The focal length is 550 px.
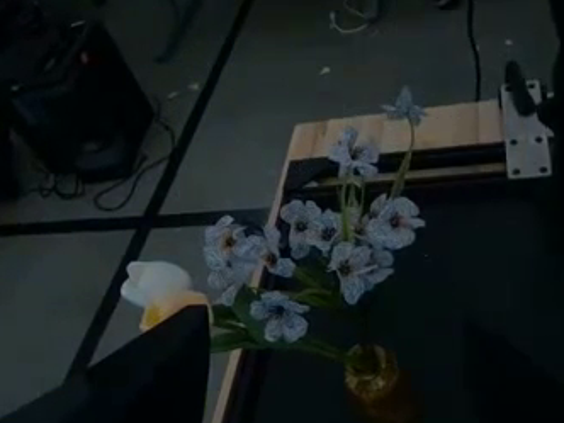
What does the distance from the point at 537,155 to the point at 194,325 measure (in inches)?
26.80

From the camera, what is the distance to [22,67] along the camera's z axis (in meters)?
2.34

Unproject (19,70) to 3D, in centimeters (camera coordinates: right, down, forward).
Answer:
(-109.1, -58.5, 232.5)

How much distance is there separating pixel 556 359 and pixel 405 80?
237.4 centimetres

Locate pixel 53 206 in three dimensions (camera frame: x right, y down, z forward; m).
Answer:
(-1.031, -0.021, 2.500)

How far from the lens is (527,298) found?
1.903ft

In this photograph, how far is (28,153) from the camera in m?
2.83

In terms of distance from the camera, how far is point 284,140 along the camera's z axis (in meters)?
2.32

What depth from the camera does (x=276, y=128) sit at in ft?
7.87

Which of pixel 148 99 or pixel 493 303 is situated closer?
pixel 493 303

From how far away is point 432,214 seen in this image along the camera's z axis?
701mm

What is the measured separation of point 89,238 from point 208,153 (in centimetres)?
61.4

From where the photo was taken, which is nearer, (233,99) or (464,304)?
(464,304)

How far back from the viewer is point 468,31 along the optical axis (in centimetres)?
241.2

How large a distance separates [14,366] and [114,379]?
2.12 m

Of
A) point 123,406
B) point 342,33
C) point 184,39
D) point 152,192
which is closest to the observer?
point 123,406

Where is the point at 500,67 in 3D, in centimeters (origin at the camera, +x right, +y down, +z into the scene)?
(87.0, -57.5, 219.8)

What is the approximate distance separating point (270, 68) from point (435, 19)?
2.646ft

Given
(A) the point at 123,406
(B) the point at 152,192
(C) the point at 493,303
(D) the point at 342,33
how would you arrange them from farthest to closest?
(D) the point at 342,33 > (B) the point at 152,192 > (C) the point at 493,303 > (A) the point at 123,406

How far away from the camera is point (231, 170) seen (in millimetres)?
2287

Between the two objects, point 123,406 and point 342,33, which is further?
point 342,33

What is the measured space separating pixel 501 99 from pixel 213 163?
170.1 cm

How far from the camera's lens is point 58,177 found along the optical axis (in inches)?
104.24
